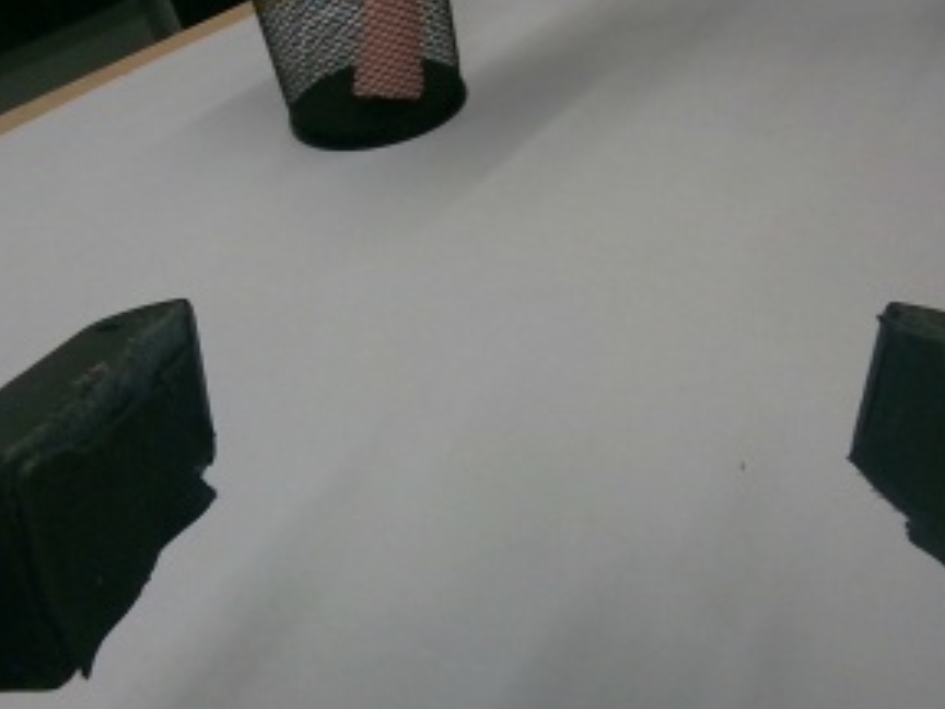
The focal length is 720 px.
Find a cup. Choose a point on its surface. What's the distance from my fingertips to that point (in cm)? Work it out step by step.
Where the fingertips would meet: at (546, 374), depth ≈ 11.2 cm
Cup: at (359, 50), depth ≈ 28.8 cm
Ahead = object depth - fingertip depth = 28.8 - 11.2 = 17.6 cm
Right of the fingertips ≈ -6.0 cm
Down from the fingertips ≈ -12.8 cm
Total distance = sqrt(ahead^2 + right^2 + down^2) = sqrt(17.6^2 + (-6.0)^2 + (-12.8)^2) = 22.6 cm
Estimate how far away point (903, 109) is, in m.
0.274
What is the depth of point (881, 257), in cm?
21.2
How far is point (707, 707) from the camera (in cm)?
12.7
